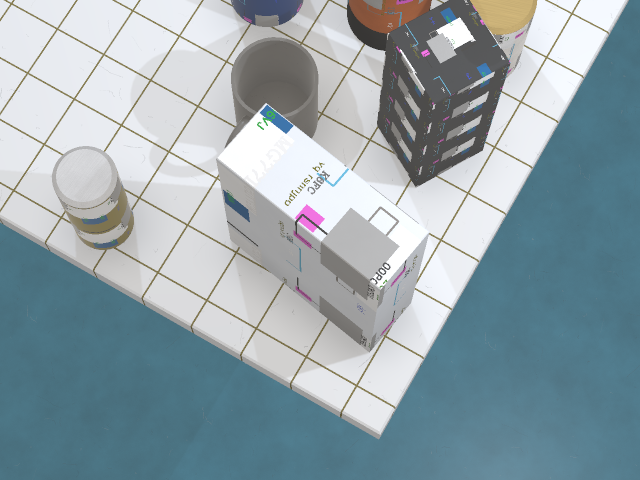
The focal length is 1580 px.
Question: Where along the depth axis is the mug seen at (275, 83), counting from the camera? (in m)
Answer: about 1.44 m

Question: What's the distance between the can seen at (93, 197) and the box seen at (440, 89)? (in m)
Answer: about 0.29 m

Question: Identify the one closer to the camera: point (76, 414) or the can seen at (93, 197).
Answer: the can seen at (93, 197)

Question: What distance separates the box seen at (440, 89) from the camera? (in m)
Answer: about 1.22 m

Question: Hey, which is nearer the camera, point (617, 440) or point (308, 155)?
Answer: point (308, 155)

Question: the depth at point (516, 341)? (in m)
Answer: about 2.12 m

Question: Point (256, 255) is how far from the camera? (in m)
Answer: about 1.37 m

